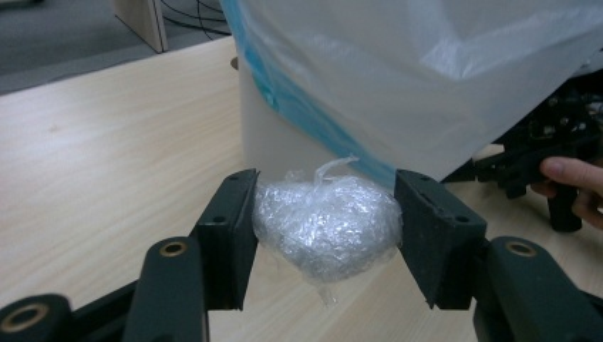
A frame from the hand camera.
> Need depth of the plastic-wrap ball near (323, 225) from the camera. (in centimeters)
9.3
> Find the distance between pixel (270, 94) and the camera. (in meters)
0.199
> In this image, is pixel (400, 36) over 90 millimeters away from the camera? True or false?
True.
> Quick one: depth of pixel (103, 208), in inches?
10.4
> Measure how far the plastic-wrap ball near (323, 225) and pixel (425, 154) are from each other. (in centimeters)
12.2
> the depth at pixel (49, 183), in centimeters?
27.0
